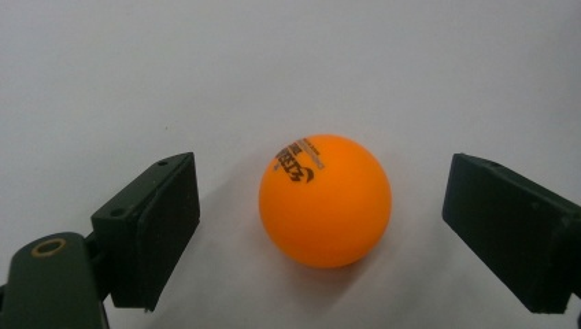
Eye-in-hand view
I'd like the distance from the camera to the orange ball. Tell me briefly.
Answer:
That's 74 mm.
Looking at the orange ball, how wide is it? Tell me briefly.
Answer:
Close to 37 mm.
